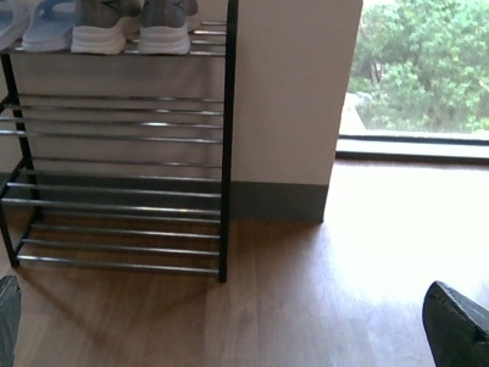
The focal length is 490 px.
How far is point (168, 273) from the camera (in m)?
1.10
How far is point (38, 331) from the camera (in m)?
0.96
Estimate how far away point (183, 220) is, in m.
1.27
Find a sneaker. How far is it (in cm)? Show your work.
Position in the image: (107, 9)
Opposite edges: (76, 9), (138, 14)
Apparent size = sqrt((138 - 76)^2 + (14 - 9)^2) = 62 px
True size ≈ 10.4 cm
Distance = focal length * true size / apparent size = 490 * 10.4 / 62 = 82.2 cm
